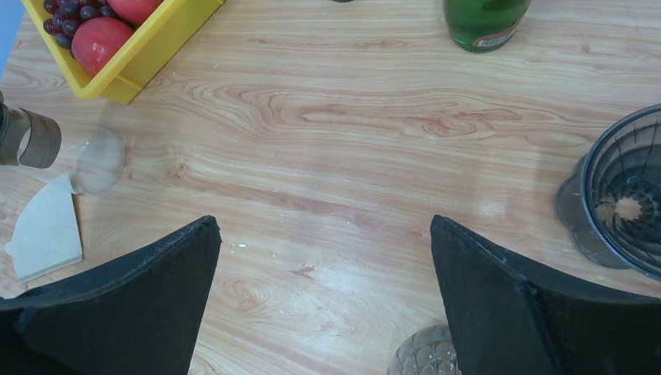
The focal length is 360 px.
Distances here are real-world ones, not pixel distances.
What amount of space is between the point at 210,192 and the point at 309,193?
119 mm

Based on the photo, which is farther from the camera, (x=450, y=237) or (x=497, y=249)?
(x=450, y=237)

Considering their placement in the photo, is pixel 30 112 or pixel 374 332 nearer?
pixel 374 332

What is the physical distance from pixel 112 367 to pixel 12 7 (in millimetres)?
793

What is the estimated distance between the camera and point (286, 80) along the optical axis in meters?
0.390

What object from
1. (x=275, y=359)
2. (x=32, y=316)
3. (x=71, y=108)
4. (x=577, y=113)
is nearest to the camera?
(x=32, y=316)

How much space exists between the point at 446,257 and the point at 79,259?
473 mm

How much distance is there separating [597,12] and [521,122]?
11.3 cm

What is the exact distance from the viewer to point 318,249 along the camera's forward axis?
1.124ft

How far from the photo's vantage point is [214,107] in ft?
1.360

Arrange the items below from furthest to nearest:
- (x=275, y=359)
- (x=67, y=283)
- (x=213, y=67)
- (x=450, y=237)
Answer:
1. (x=213, y=67)
2. (x=275, y=359)
3. (x=450, y=237)
4. (x=67, y=283)

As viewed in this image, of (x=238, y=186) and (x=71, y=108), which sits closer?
(x=238, y=186)

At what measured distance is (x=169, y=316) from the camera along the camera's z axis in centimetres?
10.2

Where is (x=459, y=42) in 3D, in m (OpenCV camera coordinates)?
(0.118, -0.132, 0.323)

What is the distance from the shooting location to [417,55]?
347 millimetres

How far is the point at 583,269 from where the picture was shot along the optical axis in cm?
27.3

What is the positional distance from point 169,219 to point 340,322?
227 mm

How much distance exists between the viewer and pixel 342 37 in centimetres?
37.7

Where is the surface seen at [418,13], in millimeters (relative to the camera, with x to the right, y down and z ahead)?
(88, -174, 355)

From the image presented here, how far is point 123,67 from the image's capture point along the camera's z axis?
0.402m

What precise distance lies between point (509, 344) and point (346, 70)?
325 millimetres

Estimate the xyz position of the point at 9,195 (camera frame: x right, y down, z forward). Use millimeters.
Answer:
(-464, 11, 504)

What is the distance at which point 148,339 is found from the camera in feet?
0.300
